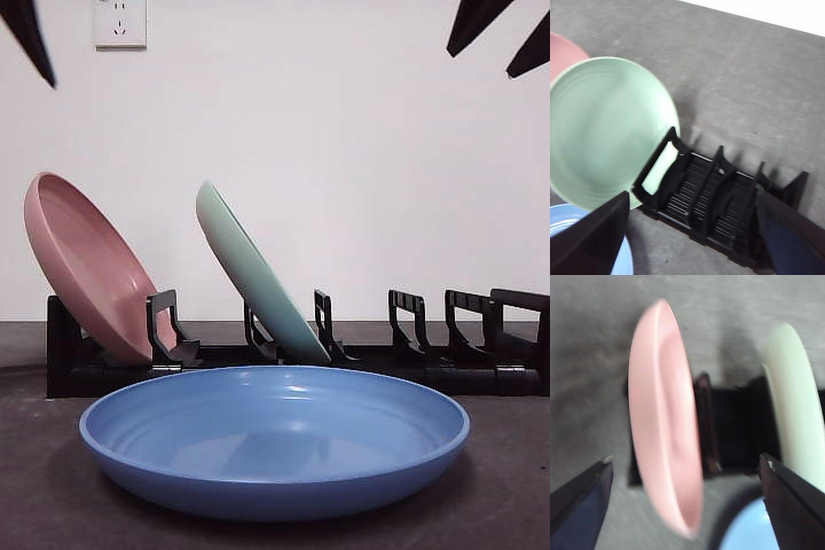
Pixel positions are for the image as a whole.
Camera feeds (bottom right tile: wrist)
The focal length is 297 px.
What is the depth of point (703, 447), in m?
0.339
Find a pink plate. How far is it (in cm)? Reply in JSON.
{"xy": [664, 419], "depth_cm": 19.3}
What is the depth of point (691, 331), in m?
0.435
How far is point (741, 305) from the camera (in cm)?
49.0
